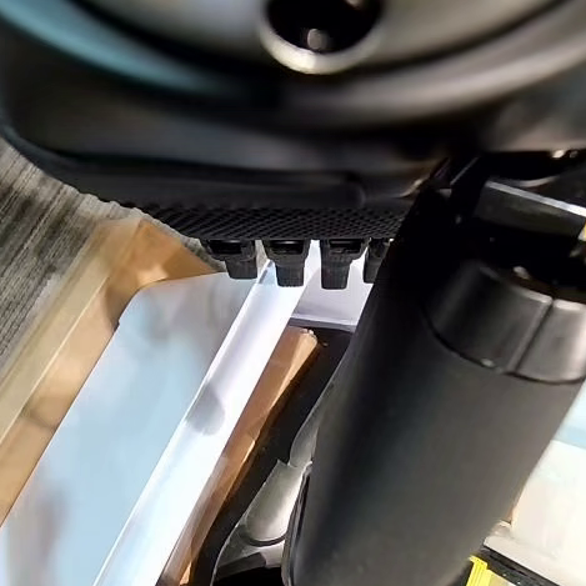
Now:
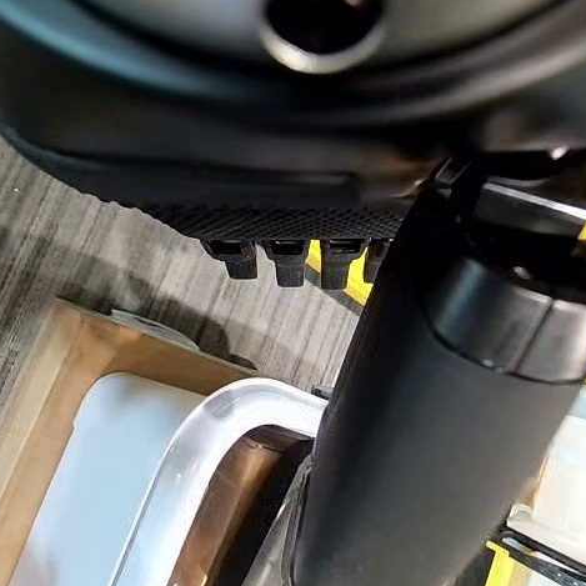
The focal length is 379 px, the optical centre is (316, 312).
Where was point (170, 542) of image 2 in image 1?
[252, 357]
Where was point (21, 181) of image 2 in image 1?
hidden
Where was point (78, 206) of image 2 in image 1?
hidden
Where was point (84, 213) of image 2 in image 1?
hidden
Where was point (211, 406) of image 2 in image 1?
hidden
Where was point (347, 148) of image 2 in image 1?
on the gripper
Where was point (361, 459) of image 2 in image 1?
on the gripper
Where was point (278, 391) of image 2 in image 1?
hidden
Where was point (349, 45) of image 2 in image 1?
on the gripper
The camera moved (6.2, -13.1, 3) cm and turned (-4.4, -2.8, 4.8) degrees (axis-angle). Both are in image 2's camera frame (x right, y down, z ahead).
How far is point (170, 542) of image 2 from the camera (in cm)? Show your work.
Match in image 1: (252, 357)
Lens distortion: small
Corrected for the turn = (252, 357) rotated by (4.4, 2.8, -4.8) degrees = (274, 332)
Parallax in y = 332 - 542 = -210 px
Pixels from centre = 332 - 312 = 20 px
Depth = (focal length × move down - pixels from centre × move ahead) / parallax = (379 × (-13.1) - 20 × 3) / (-210) = (-4964.9 - 60) / (-210) = -5024.9 / (-210) = 23.9 cm
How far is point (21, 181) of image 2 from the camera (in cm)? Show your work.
Match in image 1: hidden, so can't triangulate
Estimated depth ≈ 50.3 cm
